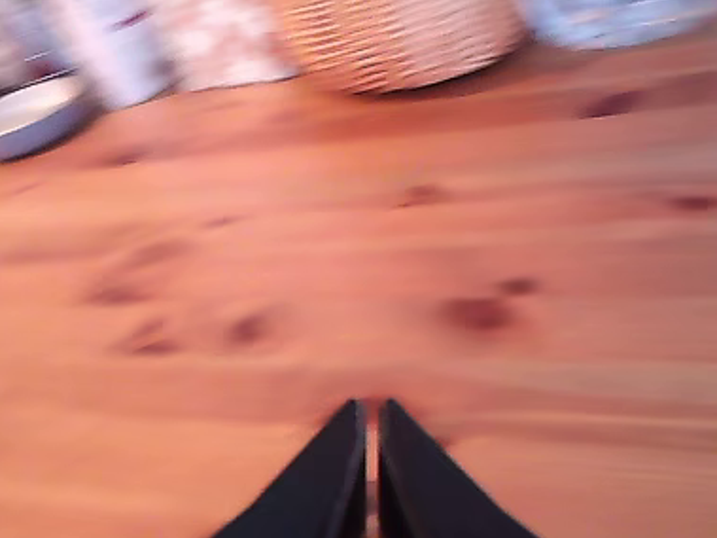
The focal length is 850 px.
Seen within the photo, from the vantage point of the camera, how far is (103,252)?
608mm

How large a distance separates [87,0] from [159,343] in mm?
442

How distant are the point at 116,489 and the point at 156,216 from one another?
10.67 inches

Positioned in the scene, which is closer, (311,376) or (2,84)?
(311,376)

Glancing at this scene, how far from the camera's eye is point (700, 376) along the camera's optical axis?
0.353 m

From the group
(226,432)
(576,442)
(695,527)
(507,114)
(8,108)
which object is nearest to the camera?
(695,527)

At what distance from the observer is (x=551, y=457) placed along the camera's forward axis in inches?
13.43

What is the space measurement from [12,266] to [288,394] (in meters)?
0.315

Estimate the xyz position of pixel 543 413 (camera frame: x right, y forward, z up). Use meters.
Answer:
(0.078, 0.361, -0.061)

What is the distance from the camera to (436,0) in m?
0.619

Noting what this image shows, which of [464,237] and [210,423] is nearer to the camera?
[210,423]

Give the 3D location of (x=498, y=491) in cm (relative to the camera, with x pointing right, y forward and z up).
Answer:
(5.4, 33.5, -8.6)

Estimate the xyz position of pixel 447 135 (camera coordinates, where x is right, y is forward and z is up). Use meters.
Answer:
(0.063, 0.602, 0.094)

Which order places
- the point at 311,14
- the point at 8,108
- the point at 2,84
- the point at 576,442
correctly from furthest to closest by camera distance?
1. the point at 2,84
2. the point at 8,108
3. the point at 311,14
4. the point at 576,442

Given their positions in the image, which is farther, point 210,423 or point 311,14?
point 311,14

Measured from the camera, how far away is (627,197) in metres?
0.473

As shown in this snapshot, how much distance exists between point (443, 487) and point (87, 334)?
457mm

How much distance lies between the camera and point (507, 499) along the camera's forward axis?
1.085 feet

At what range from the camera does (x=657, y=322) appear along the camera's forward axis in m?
0.385

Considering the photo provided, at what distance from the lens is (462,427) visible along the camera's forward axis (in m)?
0.369

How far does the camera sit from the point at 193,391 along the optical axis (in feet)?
1.460

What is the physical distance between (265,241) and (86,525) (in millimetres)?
220

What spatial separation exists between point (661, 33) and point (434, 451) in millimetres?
580
